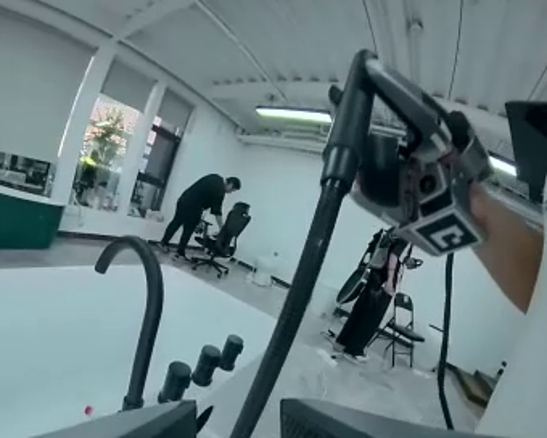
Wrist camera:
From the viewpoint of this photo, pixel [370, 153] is 23.2 cm away.
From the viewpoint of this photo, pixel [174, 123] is 396.4 cm away.
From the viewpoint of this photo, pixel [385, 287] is 230.8 cm away.
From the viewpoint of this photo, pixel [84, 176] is 280.8 cm away.
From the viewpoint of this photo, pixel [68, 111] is 245.6 cm away.
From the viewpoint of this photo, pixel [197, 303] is 106.7 cm away.
